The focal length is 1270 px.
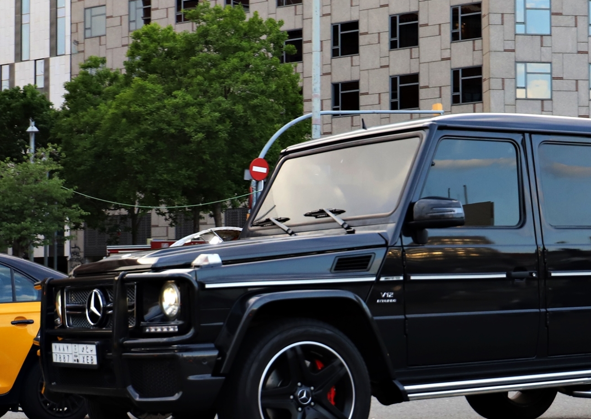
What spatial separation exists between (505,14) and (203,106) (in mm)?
13472

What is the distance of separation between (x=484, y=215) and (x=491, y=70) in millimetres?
44765

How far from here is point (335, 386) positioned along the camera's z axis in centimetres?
743

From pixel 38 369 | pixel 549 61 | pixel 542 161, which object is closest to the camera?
pixel 542 161

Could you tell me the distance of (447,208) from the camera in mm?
7550

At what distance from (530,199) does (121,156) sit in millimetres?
43198

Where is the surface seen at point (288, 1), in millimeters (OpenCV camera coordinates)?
(-292, -9693, 59395)

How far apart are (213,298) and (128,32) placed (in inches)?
2359

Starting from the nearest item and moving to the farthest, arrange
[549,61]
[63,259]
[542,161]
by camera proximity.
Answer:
[542,161], [549,61], [63,259]

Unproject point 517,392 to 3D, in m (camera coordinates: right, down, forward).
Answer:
(1.78, 1.47, 10.09)

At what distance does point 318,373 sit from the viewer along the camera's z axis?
733cm

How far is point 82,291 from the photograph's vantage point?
25.6 ft

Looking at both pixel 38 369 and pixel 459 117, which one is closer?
pixel 459 117

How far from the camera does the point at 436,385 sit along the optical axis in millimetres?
7733

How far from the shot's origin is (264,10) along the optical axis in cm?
6006

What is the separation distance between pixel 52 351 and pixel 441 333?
7.96ft

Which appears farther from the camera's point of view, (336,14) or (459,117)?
(336,14)

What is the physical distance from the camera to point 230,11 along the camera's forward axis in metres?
51.1

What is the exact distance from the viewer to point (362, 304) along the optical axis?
24.4ft

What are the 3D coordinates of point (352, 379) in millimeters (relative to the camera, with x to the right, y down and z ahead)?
(333, 995, 7374)

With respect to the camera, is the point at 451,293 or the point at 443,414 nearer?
the point at 451,293

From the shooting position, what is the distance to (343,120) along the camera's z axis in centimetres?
5706

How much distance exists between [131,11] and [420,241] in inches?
2342
